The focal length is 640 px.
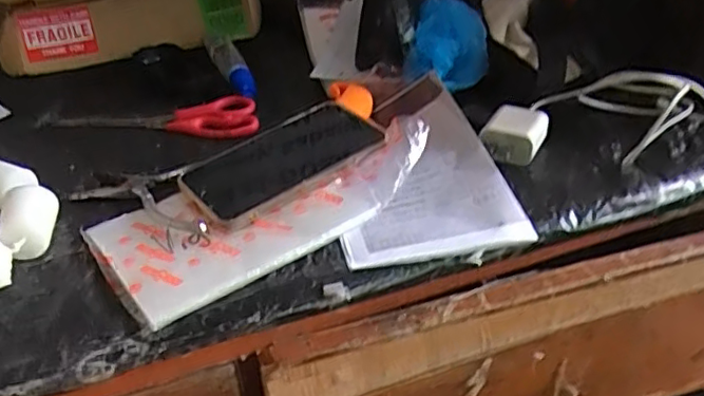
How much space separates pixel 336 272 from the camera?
0.417 meters

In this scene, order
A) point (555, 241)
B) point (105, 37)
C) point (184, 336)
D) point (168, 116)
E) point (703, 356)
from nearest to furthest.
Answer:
1. point (184, 336)
2. point (555, 241)
3. point (703, 356)
4. point (168, 116)
5. point (105, 37)

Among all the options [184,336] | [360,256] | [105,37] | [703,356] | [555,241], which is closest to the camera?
[184,336]

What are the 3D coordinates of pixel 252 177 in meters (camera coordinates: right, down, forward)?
(-0.074, -0.015, 0.467)

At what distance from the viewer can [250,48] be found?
0.777m

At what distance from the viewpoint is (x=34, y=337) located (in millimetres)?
369

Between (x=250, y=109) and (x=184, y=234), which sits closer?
(x=184, y=234)

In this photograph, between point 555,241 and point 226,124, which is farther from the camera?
point 226,124

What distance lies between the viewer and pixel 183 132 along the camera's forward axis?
565 millimetres

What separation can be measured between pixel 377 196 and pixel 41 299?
9.50 inches

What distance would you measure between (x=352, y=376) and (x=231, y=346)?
82mm

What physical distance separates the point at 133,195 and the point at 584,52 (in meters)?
0.455

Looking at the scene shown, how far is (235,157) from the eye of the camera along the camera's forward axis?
0.489m

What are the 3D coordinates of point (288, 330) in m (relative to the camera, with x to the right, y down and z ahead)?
(-0.041, 0.085, 0.409)

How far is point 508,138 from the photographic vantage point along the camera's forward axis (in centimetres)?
51.9

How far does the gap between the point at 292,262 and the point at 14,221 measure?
0.195 meters

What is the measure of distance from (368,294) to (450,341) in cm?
6.4

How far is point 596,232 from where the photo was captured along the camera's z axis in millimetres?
481

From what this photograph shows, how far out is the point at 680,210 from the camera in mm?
519

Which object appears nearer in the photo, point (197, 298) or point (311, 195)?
point (197, 298)

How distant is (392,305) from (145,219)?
187mm

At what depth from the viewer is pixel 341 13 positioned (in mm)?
754

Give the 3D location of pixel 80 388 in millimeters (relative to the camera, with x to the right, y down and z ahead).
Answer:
(-157, 110, 354)
